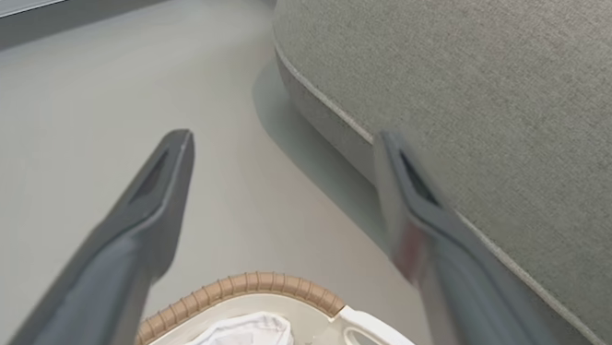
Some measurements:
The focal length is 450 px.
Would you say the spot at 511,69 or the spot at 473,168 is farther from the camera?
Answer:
the spot at 473,168
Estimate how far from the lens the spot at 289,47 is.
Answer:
41.7 cm
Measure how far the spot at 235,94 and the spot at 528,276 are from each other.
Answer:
35.8 cm
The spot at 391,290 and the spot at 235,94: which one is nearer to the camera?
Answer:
the spot at 391,290
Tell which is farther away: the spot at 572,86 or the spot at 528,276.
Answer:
the spot at 528,276
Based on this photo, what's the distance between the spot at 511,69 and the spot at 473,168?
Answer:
8.1 cm
